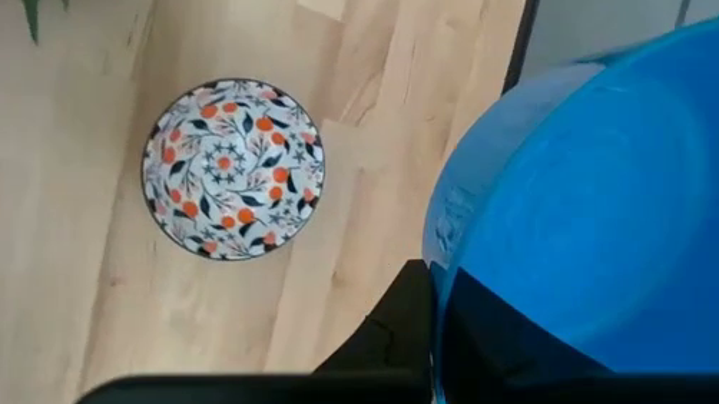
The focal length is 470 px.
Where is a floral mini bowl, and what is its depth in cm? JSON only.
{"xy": [234, 155], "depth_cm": 34.8}
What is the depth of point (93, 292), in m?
0.324
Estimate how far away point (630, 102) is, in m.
0.127
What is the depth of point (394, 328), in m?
0.071
